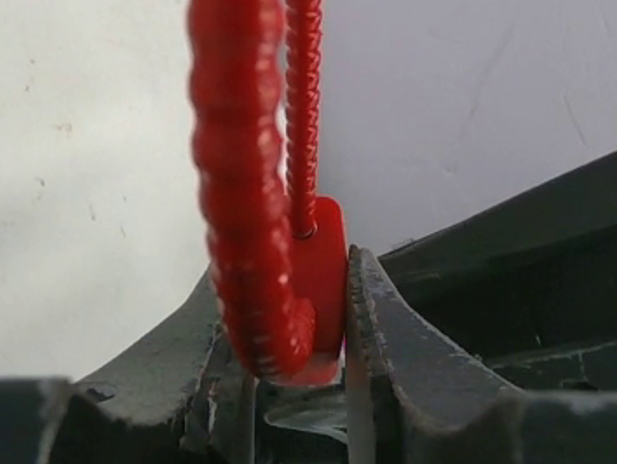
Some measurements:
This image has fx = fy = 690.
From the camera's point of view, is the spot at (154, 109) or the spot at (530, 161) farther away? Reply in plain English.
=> The spot at (530, 161) is further away.
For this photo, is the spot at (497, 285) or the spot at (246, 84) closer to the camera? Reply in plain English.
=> Pretty sure it's the spot at (246, 84).
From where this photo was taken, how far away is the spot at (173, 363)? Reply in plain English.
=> Estimated at 8.4 centimetres.
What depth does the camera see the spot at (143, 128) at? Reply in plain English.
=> It's roughly 44.0 centimetres from the lens.
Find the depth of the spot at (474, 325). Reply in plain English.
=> Somewhere near 20.1 centimetres.
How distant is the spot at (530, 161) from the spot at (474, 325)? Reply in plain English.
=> Looks like 58.5 centimetres.
